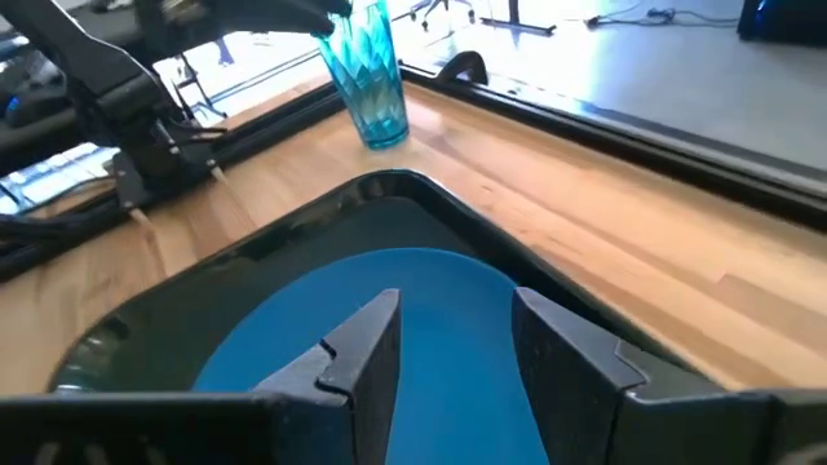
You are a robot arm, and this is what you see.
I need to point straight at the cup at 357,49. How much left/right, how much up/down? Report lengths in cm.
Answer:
8.0 centimeters to the left, then 8.3 centimeters up
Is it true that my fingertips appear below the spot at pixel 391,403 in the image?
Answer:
No
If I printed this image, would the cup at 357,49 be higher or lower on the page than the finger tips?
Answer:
Higher
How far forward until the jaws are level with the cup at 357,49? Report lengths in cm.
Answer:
Around 38.8 centimeters
